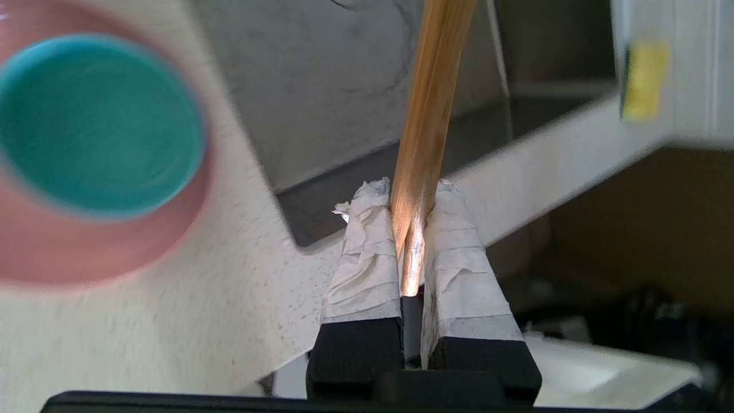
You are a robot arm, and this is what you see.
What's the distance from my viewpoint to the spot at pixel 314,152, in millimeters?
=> ~584 mm
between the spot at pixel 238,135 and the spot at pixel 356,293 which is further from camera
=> The spot at pixel 238,135
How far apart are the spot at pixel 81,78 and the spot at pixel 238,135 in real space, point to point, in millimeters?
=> ~115 mm
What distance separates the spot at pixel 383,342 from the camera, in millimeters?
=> ~76 mm
